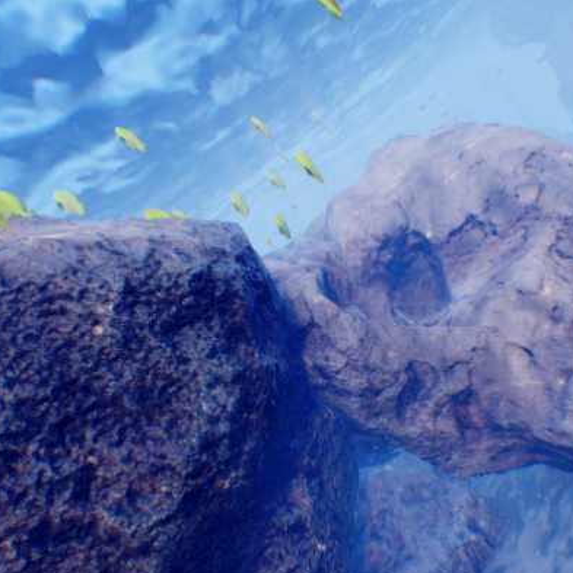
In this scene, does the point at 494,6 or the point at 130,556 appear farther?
the point at 494,6

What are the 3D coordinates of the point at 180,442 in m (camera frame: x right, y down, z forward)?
(-0.90, 1.36, 4.03)

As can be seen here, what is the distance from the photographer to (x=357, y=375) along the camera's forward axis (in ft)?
20.6

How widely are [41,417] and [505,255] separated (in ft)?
20.5

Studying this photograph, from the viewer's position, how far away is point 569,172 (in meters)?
7.28

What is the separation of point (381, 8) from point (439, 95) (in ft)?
148

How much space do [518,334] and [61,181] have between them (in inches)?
626

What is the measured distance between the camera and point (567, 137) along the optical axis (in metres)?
28.7

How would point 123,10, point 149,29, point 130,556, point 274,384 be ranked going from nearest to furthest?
point 130,556 → point 274,384 → point 123,10 → point 149,29

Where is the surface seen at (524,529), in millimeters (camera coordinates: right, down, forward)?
(3521, 3617, 6297)

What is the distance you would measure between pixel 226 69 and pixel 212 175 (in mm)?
11149

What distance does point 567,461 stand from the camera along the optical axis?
5.83 metres

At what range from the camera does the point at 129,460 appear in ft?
12.5

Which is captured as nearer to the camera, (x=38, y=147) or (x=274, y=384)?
(x=274, y=384)

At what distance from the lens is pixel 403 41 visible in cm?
2790

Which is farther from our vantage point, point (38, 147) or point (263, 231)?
point (263, 231)

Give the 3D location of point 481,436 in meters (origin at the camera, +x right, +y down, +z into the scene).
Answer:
(2.79, 2.15, 6.23)

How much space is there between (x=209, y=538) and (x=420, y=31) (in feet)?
101

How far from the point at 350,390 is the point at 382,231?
3330 mm

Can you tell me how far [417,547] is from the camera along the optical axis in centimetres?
705

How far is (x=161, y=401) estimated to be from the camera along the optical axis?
13.4 ft

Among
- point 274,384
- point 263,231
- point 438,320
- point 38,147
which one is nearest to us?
point 274,384

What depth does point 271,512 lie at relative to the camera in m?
5.37
